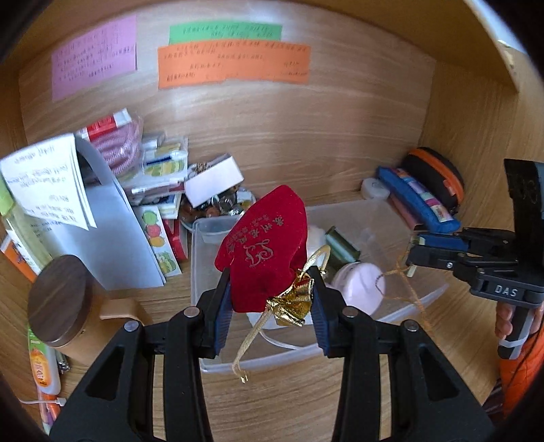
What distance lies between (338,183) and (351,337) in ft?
1.242

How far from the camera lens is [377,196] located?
0.385 m

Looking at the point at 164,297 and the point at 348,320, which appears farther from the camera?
the point at 164,297

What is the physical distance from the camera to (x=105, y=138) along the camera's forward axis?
16.0cm

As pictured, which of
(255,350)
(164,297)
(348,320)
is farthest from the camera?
(164,297)

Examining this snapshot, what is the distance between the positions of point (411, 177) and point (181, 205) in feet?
1.424

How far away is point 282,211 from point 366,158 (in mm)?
350

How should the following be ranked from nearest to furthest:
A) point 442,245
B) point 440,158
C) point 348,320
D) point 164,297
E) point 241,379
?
point 348,320 < point 442,245 < point 241,379 < point 164,297 < point 440,158

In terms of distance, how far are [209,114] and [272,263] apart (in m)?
0.244

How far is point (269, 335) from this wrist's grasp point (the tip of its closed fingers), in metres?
0.116

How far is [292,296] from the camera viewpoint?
9.1cm

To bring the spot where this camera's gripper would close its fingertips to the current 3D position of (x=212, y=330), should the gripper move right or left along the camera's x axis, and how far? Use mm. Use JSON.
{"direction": "left", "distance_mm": 22}

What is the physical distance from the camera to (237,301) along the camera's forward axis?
0.310 feet

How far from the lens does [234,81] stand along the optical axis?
0.233m

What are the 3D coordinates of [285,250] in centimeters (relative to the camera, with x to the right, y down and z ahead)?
(0.6, 1.5, 10.0)

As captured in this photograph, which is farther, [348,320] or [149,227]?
[149,227]

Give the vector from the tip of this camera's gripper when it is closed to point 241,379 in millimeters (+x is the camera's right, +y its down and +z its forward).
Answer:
(-30, 125, 32)

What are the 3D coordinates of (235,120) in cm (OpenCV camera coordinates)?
(-5.2, -14.2, 27.2)

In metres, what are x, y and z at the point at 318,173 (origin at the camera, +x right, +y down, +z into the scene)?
(0.087, -0.086, 0.377)

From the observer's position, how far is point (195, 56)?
0.630 feet

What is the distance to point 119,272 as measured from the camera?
0.683 ft

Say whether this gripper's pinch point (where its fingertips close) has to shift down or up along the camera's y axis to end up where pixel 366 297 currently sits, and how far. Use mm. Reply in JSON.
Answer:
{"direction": "down", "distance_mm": 44}

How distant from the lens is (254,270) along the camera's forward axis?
0.097 meters

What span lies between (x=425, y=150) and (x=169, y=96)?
47.7 centimetres

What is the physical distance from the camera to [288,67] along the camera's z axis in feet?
0.778

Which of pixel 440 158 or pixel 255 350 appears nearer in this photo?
pixel 255 350
